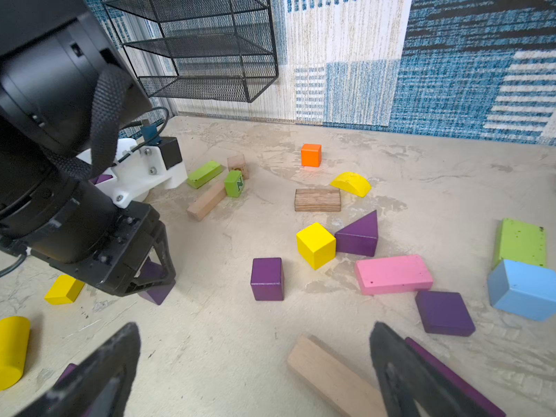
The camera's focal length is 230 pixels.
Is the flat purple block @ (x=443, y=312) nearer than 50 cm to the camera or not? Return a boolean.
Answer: True
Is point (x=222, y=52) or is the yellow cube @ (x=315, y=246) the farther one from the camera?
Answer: point (x=222, y=52)
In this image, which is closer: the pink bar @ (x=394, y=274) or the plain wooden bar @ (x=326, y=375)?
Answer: plain wooden bar
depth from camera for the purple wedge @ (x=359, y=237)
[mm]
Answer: 253
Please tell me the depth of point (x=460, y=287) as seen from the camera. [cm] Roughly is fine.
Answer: 24
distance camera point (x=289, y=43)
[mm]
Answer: 481
